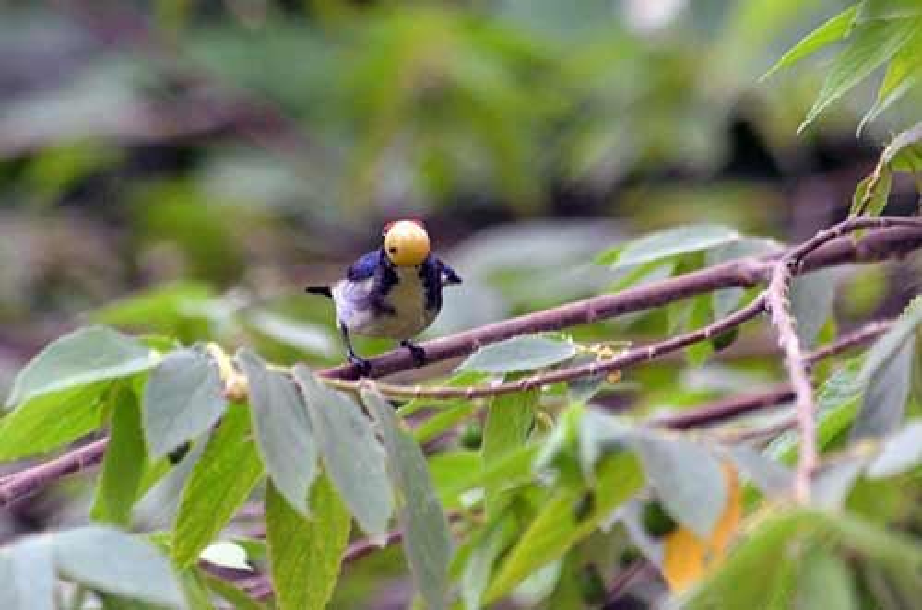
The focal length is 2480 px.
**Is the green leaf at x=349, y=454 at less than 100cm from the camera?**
Yes

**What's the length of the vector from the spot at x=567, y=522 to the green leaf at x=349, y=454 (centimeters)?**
~8.0cm

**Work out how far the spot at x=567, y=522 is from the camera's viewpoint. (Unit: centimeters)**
~80.3cm

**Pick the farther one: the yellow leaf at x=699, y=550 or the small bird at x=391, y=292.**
The small bird

